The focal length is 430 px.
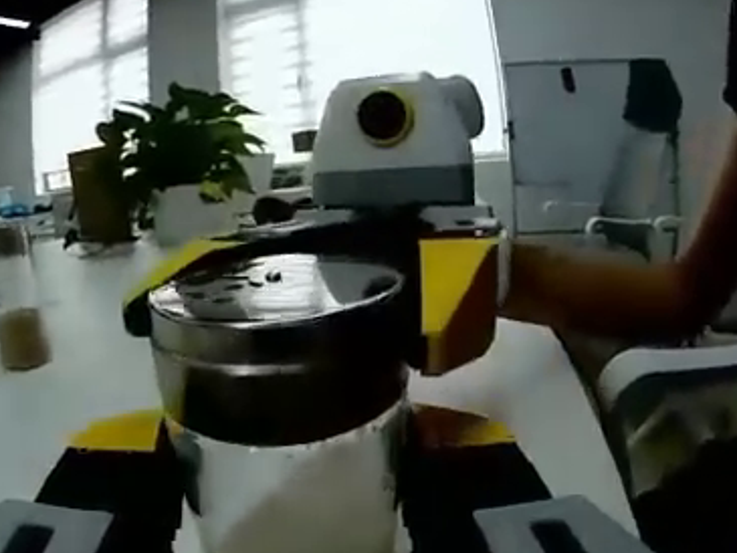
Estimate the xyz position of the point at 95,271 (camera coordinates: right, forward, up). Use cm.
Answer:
(-46.9, 62.9, -0.2)

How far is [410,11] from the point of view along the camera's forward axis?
6.792 ft

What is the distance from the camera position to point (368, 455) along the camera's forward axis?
80 millimetres

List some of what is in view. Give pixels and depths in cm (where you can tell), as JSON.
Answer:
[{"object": "tall glass", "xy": [13, 307]}, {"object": "bottle", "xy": [293, 451], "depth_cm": 7.2}, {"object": "white table", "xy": [39, 410], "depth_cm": 21.4}]

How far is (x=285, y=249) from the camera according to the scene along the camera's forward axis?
14.5 cm

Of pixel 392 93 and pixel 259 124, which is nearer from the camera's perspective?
pixel 392 93

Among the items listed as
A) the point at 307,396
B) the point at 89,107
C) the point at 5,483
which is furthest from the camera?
the point at 89,107

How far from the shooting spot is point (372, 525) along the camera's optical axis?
0.09 m

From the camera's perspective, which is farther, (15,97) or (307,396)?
(15,97)

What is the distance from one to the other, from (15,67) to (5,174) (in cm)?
116.9

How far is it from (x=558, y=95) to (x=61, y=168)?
3.85 m

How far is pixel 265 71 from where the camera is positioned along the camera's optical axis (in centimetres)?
235.7

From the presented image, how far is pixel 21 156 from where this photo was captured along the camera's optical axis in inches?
119.13

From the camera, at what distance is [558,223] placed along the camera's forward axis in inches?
74.92

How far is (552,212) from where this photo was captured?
1901 millimetres

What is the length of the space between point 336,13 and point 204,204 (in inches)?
76.15

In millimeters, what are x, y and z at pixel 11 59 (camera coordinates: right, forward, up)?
(-3647, 2788, 2190)

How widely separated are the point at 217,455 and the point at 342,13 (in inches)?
102.79
